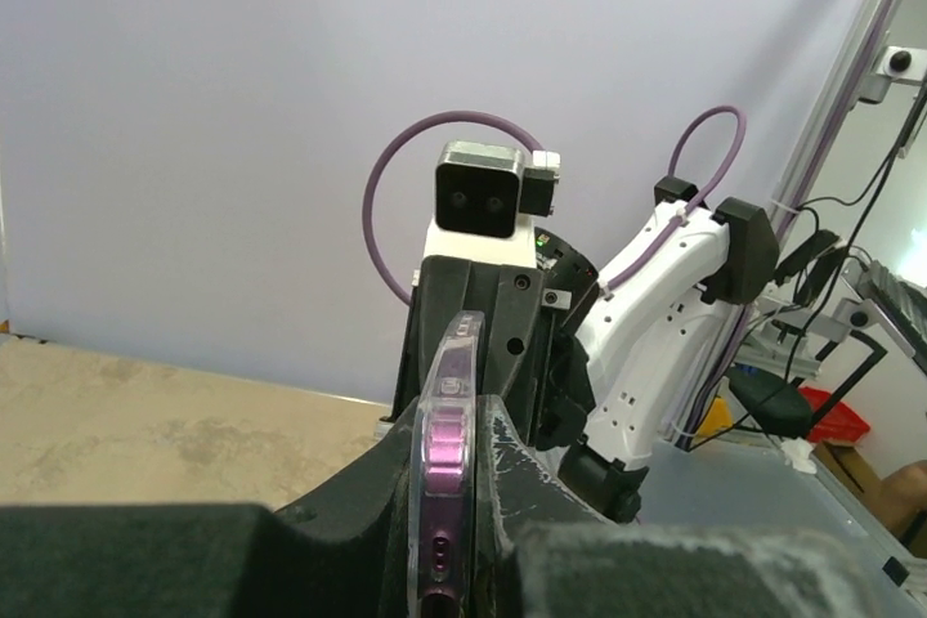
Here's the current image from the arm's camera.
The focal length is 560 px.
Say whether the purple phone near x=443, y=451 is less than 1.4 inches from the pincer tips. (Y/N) N.
